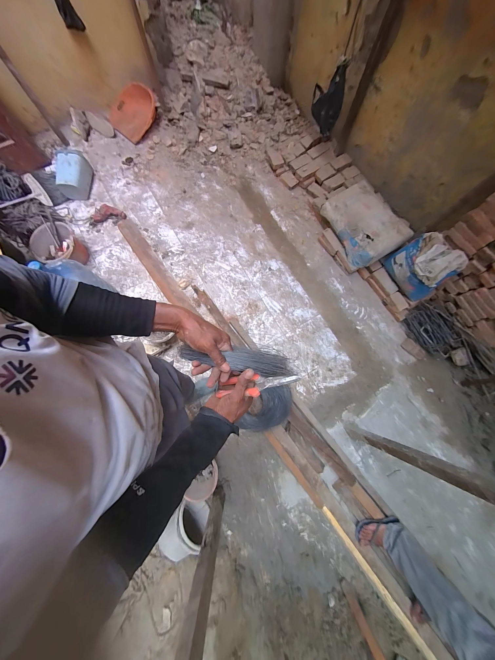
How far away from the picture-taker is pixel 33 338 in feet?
0.715

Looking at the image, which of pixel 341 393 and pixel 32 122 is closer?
pixel 341 393

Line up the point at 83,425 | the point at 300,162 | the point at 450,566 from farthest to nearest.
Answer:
the point at 300,162 > the point at 450,566 > the point at 83,425

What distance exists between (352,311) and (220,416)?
1338mm

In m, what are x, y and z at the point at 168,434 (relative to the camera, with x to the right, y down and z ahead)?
(-0.194, 0.255, 0.527)

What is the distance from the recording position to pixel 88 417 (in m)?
0.263

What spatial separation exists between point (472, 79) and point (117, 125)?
7.595 ft

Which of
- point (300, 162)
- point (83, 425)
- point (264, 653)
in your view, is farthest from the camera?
point (300, 162)

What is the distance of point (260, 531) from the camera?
1.170m

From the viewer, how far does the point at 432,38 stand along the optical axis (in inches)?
39.57

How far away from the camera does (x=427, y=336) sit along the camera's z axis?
137.0cm

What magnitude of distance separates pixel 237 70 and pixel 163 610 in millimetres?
3510

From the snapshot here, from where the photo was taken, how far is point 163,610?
3.213ft

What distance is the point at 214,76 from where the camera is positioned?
170.0 cm

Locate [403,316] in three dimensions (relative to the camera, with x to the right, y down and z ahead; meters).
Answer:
(1.013, -0.090, 1.393)

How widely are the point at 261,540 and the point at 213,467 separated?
1.553 ft

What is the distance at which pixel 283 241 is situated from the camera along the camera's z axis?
1.569 m

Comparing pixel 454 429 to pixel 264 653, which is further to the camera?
pixel 454 429

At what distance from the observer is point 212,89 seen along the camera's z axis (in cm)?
172.1

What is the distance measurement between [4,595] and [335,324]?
1.562m

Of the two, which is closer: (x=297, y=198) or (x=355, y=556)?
(x=355, y=556)

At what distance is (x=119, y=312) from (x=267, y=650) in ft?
5.510

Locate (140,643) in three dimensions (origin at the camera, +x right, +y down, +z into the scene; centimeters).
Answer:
(-45.6, 133.1, 91.3)
